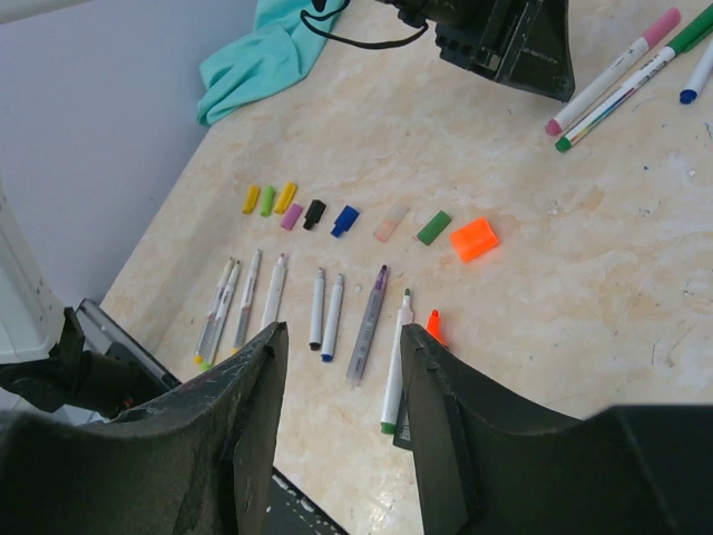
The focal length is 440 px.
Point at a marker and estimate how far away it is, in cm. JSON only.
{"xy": [358, 365], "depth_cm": 34.5}
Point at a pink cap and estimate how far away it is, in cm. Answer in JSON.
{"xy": [670, 21], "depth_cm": 32.5}
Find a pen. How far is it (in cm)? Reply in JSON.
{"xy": [246, 303], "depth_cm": 46.8}
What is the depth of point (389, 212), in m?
0.409
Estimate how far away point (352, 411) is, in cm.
33.7
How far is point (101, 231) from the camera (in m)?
0.761
